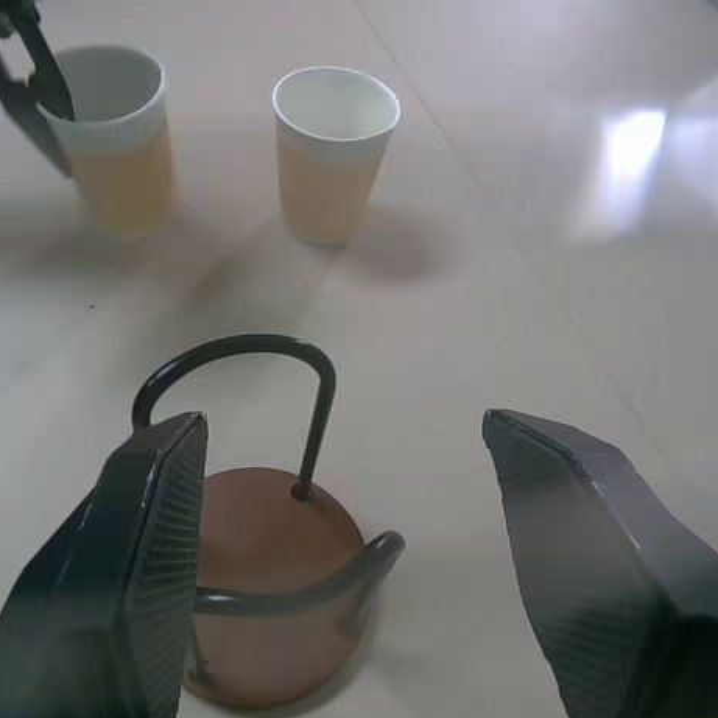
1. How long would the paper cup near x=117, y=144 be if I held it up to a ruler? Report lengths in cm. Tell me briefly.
The physical length of the paper cup near x=117, y=144 comes to roughly 10.5cm.
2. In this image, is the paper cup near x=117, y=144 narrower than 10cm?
yes
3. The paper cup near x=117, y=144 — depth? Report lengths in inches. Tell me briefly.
The distance from the camera to the paper cup near x=117, y=144 is 12.5in.
